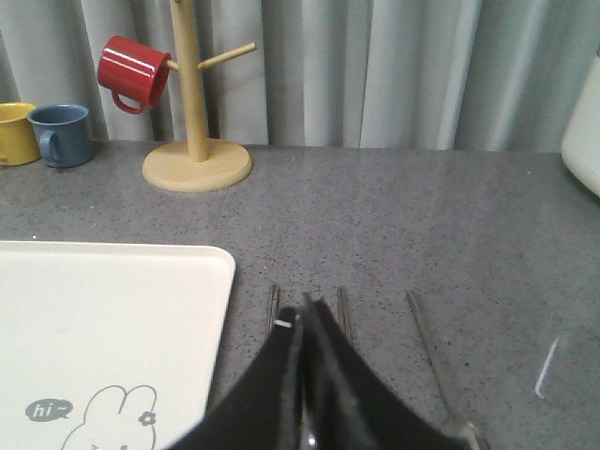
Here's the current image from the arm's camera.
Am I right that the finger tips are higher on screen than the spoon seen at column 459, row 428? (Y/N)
Y
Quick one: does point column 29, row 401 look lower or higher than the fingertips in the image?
lower
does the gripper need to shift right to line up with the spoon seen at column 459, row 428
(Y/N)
Y
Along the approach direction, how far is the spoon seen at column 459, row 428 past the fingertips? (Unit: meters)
0.156 meters
